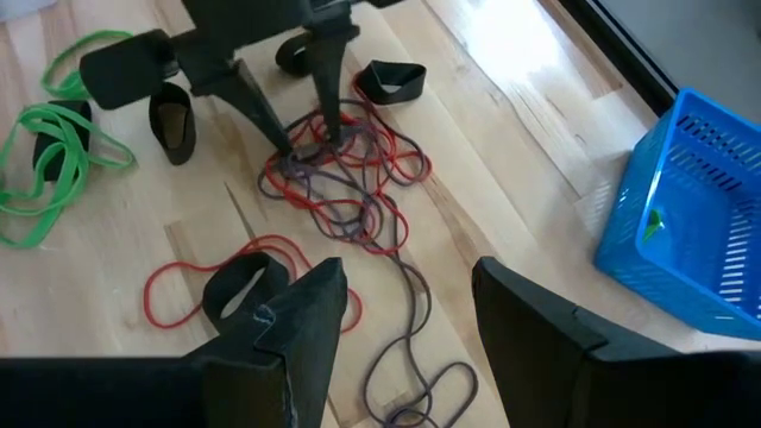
Left/right offset of the blue basket seen at x=680, y=244 with respect to the end effector in metres? Roughly is fine.
right 0.22 metres
what's the forward distance to the blue basket seen at x=680, y=244 from the fingertips along the tool axis
In metres, please. Roughly is fine.
0.17 metres
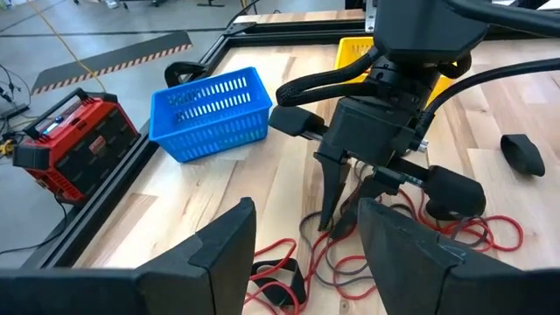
Left/right offset of the blue basket seen at x=203, y=114 with respect to the end effector in metres? Roughly is fine.
left 0.13 metres
what's the forward distance to the blue basket seen at x=203, y=114 from the fingertips along the tool axis
In metres, please. Roughly is fine.
0.34 metres
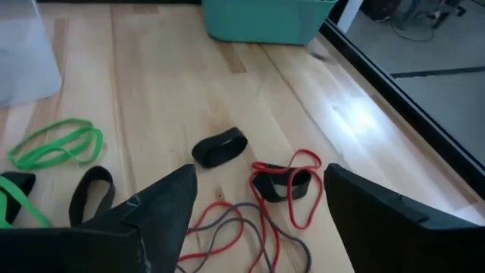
what's the forward distance to the teal basket seen at x=250, y=21 from the fingertips along the tool axis
In metres, please. Roughly is fine.
0.29 metres
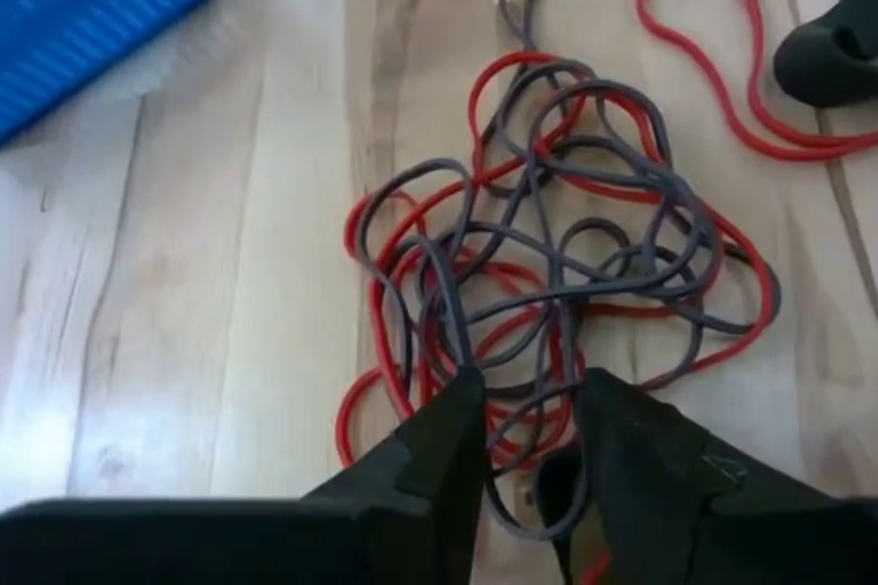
what's the forward distance to the blue basket seen at x=43, y=46 from the fingertips along the tool axis
In metres, please. Roughly is fine.
0.12 metres
